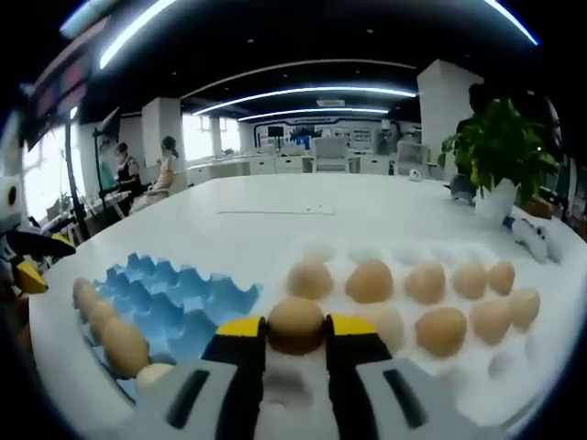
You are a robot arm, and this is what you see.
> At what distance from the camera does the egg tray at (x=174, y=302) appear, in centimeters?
14.0
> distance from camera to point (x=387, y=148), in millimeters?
2784
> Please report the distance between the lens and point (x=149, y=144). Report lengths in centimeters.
304.5
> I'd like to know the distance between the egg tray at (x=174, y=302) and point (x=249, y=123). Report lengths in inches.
282.0
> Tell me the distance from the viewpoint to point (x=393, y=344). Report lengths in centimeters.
9.0
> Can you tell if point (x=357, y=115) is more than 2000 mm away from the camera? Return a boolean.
True
